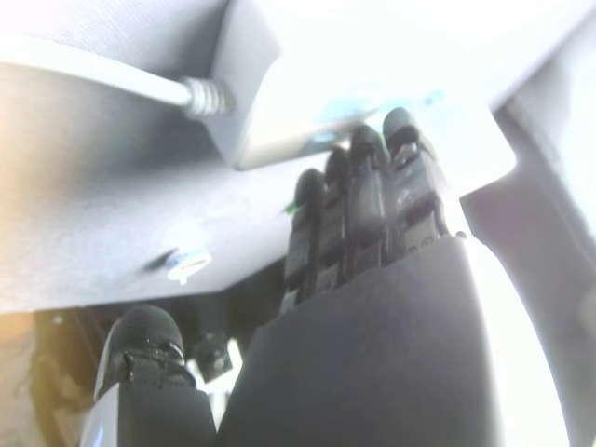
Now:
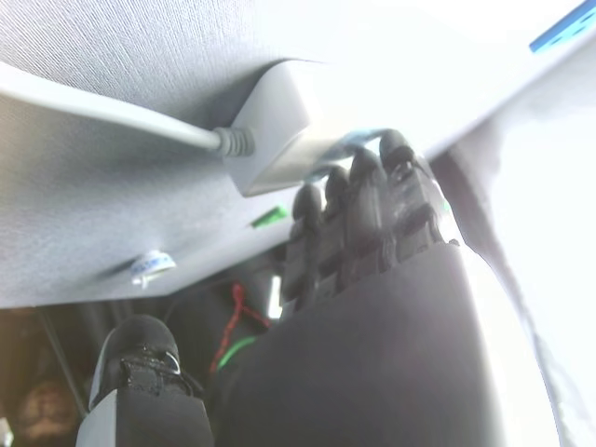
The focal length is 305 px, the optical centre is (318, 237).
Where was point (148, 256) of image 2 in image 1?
[181, 249]
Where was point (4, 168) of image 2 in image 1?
out of view
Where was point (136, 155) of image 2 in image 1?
[112, 125]
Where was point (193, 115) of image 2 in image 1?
[161, 65]
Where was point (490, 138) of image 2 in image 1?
[556, 82]
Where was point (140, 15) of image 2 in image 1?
out of view
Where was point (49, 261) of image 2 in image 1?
[75, 258]
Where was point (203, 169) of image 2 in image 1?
[203, 142]
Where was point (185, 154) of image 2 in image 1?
[173, 122]
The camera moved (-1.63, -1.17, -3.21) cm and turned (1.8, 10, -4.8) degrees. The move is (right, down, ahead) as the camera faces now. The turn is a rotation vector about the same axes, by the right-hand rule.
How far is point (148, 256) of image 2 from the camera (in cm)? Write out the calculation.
Match in image 1: (181, 249)
Lens distortion: small
With the camera's turn undone = (181, 249) rotated by (-1.8, -10, 4.8) degrees = (110, 245)
Parallax in x = 110 - 148 = -38 px
Pixels from centre = 110 - 318 = -208 px
Depth = (focal length · move right - pixels from centre · move ahead) / parallax = (305 · (-1.63) - (-208) · (-3.21)) / (-38) = (-497.15 - 667.68) / (-38) = -1164.83 / (-38) = 30.7 cm
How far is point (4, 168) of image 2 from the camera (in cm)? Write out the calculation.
Match in image 1: out of view, so can't triangulate
Depth by eye ≈ 10.9 cm
